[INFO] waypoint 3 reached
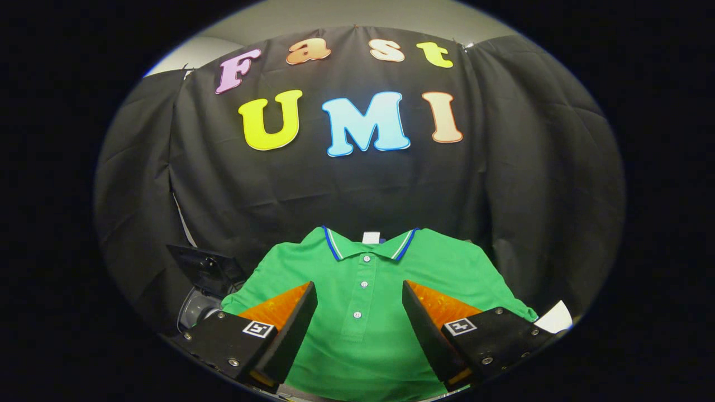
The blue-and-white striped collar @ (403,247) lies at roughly 257 millimetres from the camera.
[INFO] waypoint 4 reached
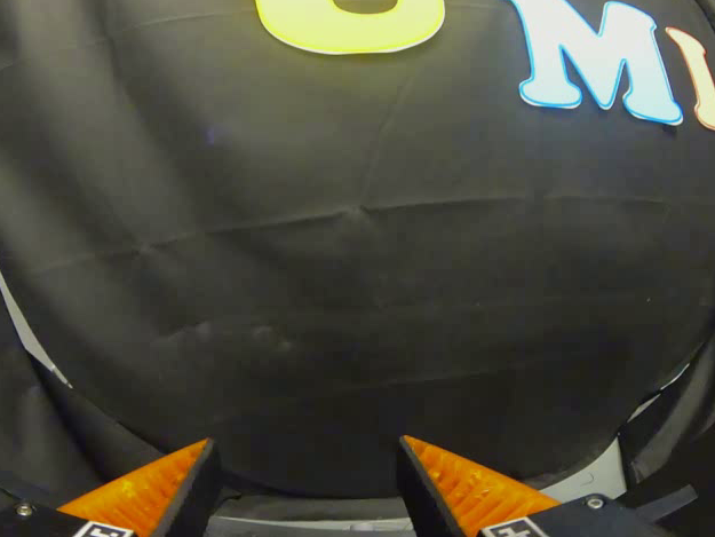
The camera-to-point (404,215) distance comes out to 566 millimetres.
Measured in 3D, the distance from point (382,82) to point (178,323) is 529 millimetres.
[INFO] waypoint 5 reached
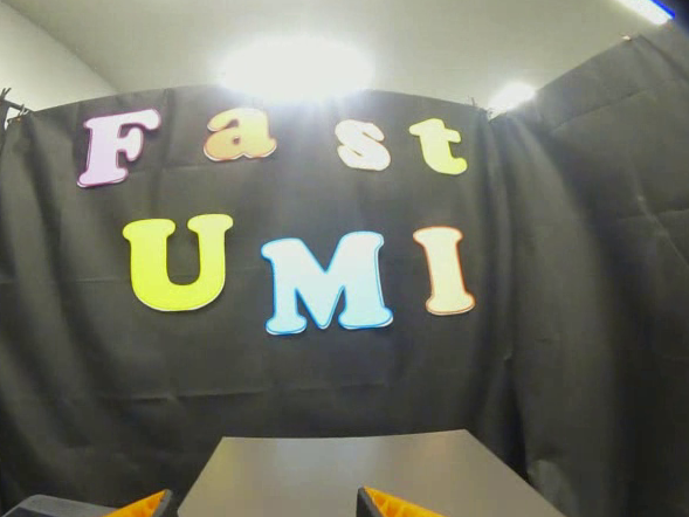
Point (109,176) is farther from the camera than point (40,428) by 205 millimetres.
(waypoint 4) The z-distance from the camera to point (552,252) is 603 millimetres.
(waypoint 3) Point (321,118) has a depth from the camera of 695 millimetres.
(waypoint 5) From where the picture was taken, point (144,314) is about 609 millimetres away.
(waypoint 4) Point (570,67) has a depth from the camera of 470 millimetres.
